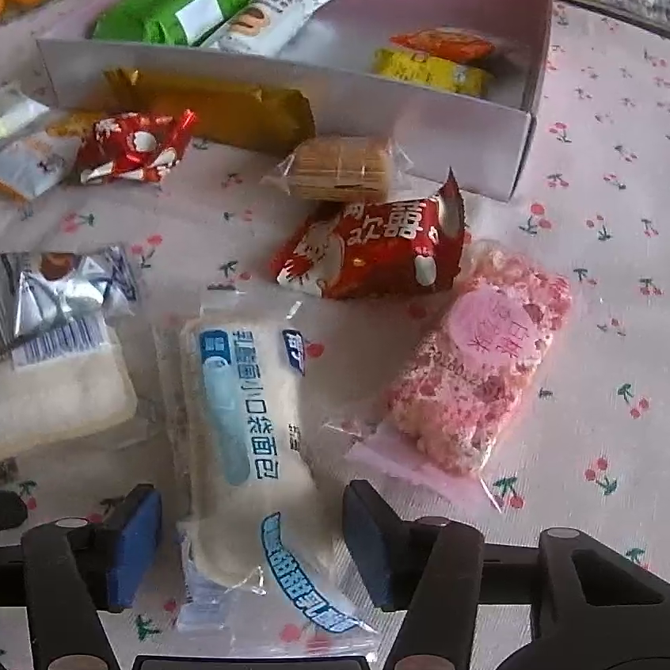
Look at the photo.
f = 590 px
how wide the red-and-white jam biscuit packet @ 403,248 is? The width of the red-and-white jam biscuit packet @ 403,248 is 0.033 m.
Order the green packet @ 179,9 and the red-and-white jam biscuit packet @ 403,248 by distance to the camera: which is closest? In the comparison between the green packet @ 179,9 and the red-and-white jam biscuit packet @ 403,248, the closer to the camera is the red-and-white jam biscuit packet.
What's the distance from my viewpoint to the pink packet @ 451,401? From where the picture was taken, the pink packet @ 451,401 is about 0.156 m away.
